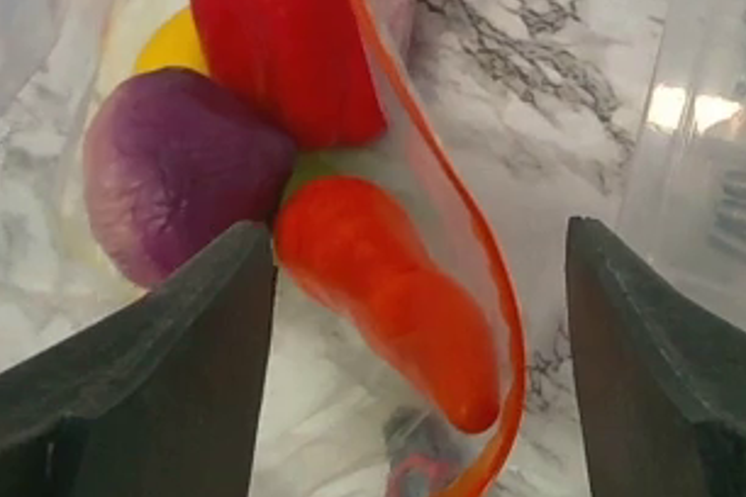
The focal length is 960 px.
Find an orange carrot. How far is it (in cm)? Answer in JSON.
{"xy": [401, 283], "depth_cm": 22.8}
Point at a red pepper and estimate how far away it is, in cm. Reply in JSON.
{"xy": [279, 15], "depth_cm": 31.0}
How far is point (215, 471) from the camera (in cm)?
11.2
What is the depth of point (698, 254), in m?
0.290
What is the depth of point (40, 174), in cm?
48.7
